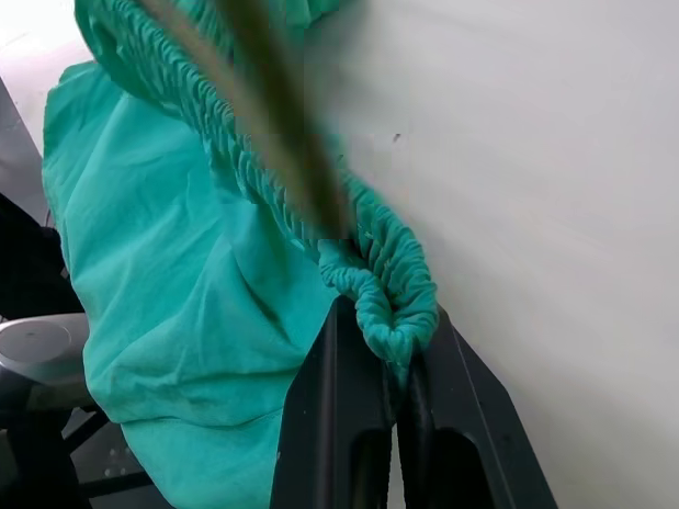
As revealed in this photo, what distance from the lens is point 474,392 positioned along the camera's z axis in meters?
0.064

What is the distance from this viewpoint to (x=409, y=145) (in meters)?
0.191

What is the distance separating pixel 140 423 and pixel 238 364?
0.167ft

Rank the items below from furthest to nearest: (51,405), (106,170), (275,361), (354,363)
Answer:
(51,405)
(106,170)
(275,361)
(354,363)

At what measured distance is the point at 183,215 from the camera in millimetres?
167

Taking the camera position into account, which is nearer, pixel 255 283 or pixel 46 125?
pixel 255 283

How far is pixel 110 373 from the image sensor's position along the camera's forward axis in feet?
0.458

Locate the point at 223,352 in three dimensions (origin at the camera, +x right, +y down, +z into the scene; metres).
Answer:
(-0.032, 0.027, 0.120)

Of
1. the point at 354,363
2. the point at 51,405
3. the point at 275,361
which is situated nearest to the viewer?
the point at 354,363

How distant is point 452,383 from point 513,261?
99mm

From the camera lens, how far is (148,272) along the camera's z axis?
6.13 inches

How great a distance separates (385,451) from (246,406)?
0.217ft

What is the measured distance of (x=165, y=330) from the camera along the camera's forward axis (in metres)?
0.131

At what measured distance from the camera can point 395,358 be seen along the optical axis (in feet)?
0.216

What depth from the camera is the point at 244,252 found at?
12.3cm

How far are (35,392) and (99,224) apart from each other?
0.825 feet

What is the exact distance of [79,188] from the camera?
0.196m

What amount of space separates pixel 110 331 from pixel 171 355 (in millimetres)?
41

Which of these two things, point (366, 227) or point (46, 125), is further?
point (46, 125)

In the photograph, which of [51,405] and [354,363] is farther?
[51,405]

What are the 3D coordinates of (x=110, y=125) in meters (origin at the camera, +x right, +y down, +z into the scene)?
(-0.108, -0.061, 0.203)

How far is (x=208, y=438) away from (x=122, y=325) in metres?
0.056

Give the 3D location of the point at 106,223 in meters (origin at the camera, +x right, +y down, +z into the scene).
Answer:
(-0.099, -0.013, 0.183)
